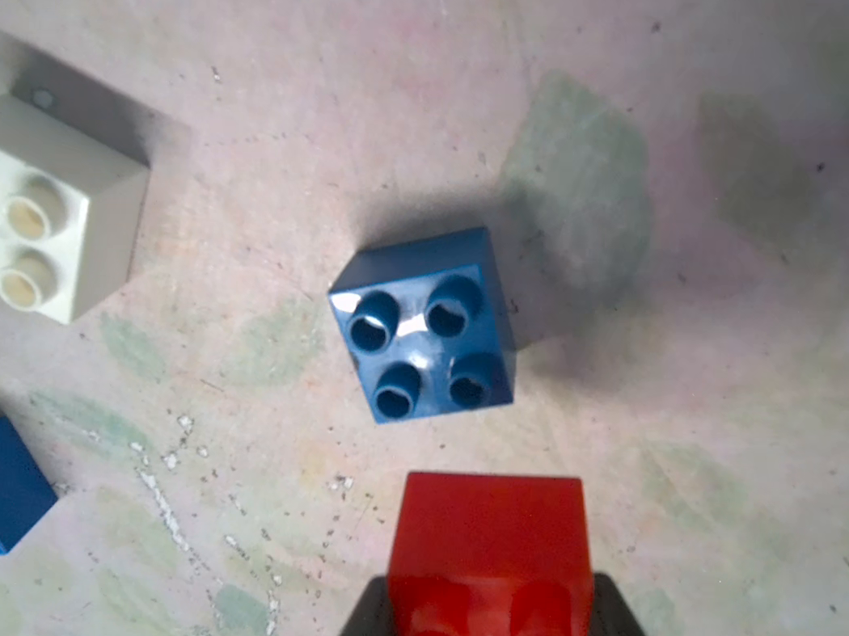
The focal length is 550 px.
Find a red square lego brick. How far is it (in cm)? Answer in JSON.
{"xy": [487, 566], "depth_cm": 8.6}
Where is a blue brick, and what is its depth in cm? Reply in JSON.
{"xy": [417, 303], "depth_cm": 10.7}
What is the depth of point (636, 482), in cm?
14.9
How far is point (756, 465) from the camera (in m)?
0.143
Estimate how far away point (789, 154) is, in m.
0.110
